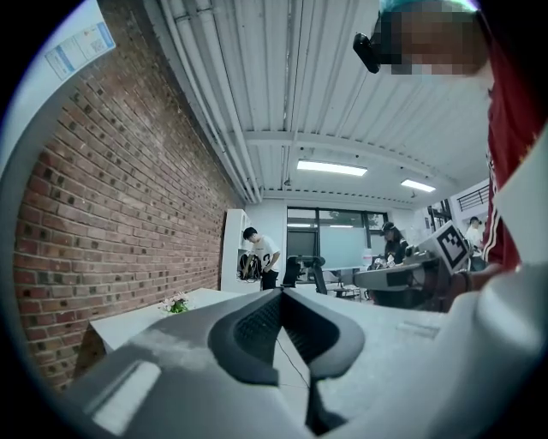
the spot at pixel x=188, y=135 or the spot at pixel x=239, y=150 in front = the spot at pixel x=188, y=135
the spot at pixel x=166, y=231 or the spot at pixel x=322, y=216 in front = the spot at pixel x=166, y=231
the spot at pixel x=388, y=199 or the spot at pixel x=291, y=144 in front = the spot at pixel x=291, y=144
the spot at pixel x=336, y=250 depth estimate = 3.37m
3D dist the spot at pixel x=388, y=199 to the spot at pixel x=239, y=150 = 4.35m
